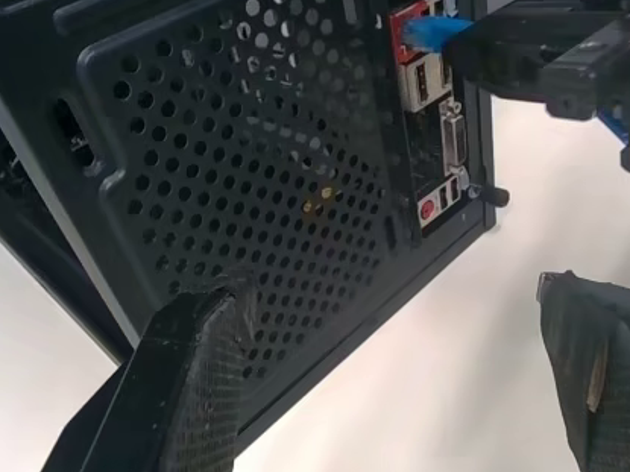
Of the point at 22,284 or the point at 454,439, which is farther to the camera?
the point at 22,284

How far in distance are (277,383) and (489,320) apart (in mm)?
103

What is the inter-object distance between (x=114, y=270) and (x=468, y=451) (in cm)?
14.6

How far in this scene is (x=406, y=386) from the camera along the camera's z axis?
259 millimetres

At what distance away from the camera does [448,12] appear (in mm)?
245

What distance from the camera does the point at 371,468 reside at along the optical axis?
0.760ft

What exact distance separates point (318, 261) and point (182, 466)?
6.86 inches

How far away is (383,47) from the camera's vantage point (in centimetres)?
22.2

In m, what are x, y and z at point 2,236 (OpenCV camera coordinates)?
(-0.201, 0.000, 0.395)

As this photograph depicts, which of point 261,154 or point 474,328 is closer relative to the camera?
point 261,154

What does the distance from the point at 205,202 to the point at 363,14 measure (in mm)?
87

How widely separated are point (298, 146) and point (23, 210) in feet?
0.891

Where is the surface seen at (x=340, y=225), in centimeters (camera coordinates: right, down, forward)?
(1.1, -0.4, 24.1)

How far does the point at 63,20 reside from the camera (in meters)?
0.146

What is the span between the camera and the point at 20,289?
0.383 m

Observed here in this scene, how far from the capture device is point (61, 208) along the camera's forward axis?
0.163m

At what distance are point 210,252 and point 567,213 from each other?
8.30 inches

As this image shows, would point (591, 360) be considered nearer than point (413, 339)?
Yes

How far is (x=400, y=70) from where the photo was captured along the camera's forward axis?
237mm

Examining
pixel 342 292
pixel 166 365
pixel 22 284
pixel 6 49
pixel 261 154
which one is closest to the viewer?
pixel 166 365

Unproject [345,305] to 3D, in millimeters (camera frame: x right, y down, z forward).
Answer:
(14, 31, 262)

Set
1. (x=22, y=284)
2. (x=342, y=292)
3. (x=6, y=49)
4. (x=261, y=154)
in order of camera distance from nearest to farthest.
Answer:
1. (x=6, y=49)
2. (x=261, y=154)
3. (x=342, y=292)
4. (x=22, y=284)

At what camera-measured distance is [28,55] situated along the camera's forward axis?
5.65 inches
